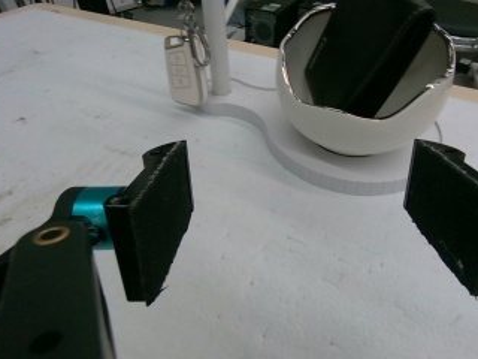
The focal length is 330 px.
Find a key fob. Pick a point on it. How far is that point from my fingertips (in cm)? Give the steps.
Where the fingertips would meet: pixel (298, 198), depth ~ 11.2 cm
Key fob: pixel (184, 71), depth ~ 30.3 cm
Forward = object depth - fingertip depth = 30.3 - 11.2 = 19.1 cm
Right of the fingertips ~ -9.1 cm
Down from the fingertips ~ -10.7 cm
Distance = sqrt(forward**2 + right**2 + down**2) = sqrt(19.1**2 + (-9.1)**2 + (-10.7)**2) = 23.7 cm
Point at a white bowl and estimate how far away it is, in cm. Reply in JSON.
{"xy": [363, 123], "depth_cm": 22.1}
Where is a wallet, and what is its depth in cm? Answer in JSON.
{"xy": [366, 51], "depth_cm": 21.8}
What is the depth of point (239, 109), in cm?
32.8
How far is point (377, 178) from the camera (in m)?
0.257
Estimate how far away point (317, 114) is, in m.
0.231
